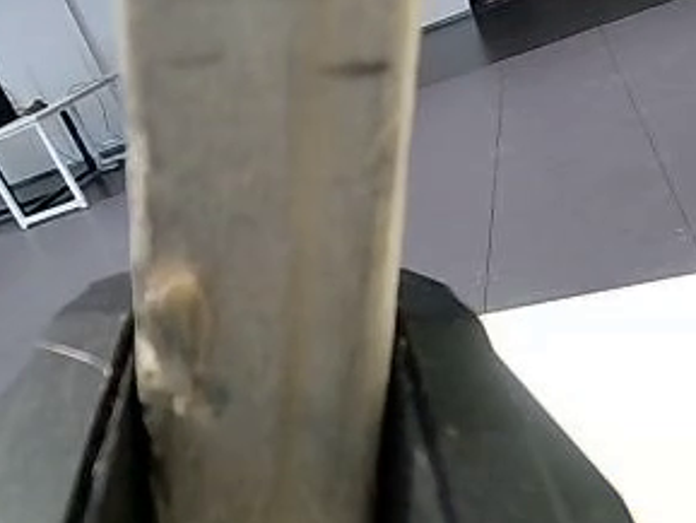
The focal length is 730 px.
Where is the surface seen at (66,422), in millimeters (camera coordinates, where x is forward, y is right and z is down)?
(63, -25, 14)

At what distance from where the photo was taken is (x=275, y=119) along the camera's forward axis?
61 millimetres

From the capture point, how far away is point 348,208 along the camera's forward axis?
6.3cm

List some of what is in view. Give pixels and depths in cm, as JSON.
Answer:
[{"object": "wooden leg", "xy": [266, 338], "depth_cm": 6.6}]

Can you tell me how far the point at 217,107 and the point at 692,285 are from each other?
1.281 feet

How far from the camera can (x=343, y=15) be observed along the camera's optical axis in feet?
0.193

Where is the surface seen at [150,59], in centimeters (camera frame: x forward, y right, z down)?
(5.9, -1.6, -1.7)

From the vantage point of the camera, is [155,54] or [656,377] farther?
[656,377]

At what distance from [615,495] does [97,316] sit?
51 mm

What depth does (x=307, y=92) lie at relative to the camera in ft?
0.199

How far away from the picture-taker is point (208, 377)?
0.067 meters

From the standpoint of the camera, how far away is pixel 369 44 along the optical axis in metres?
0.060

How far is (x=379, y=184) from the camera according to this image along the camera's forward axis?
0.064 m

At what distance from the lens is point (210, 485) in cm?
7.0

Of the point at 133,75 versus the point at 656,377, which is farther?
the point at 656,377
